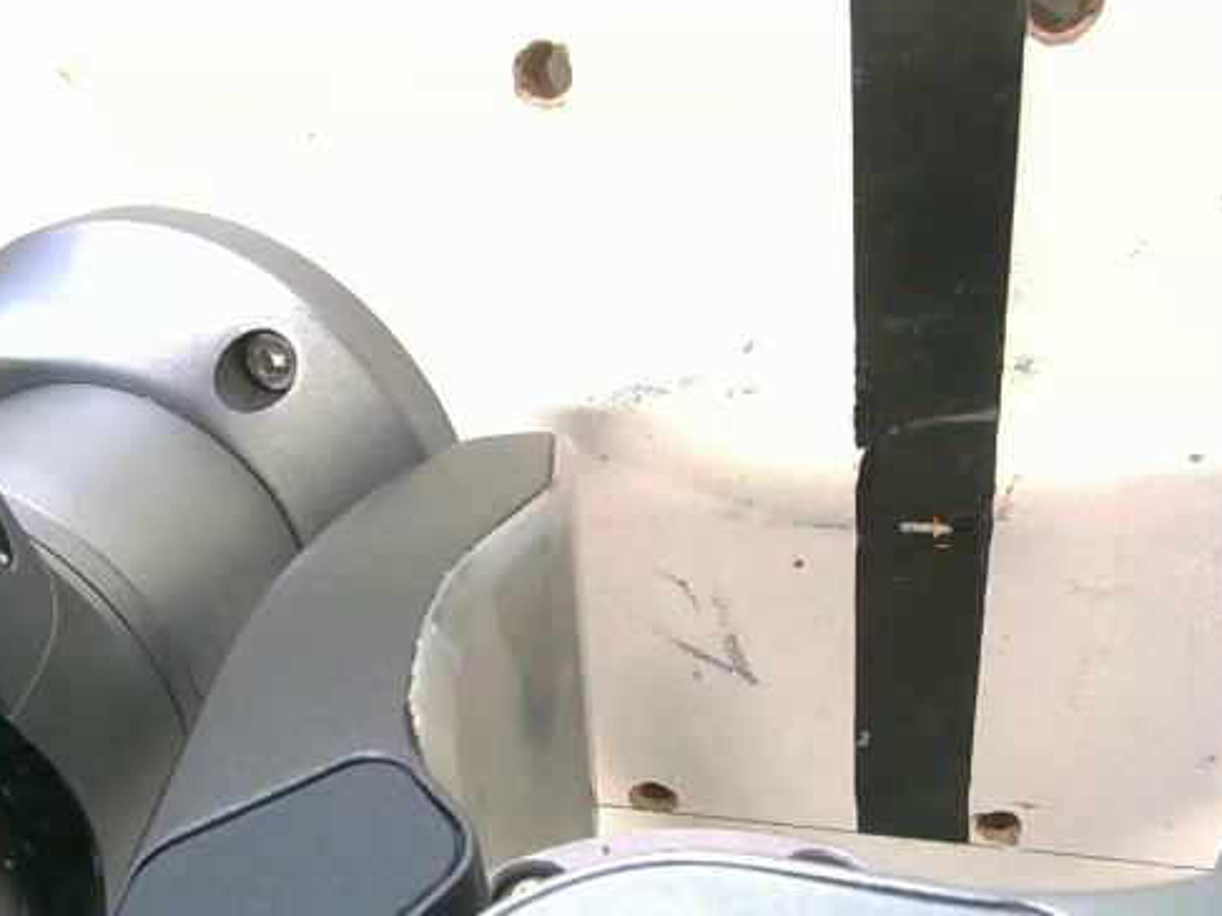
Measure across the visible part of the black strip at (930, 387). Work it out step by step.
Real size ≈ 2.0 cm
Edges: (856, 387), (999, 387)
Size in pixels = 999 - 856 = 143 px
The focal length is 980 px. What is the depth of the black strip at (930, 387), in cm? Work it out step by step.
Depth = focal length · real size / size in pixels = 980 · 2.0 / 143 = 13.7 cm
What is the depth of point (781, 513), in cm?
15.8
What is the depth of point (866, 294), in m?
0.137
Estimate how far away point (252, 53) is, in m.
0.143
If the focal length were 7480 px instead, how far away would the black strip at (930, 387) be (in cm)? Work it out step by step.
Depth = focal length · real size / size in pixels = 7480 · 2.0 / 143 = 104.6 cm
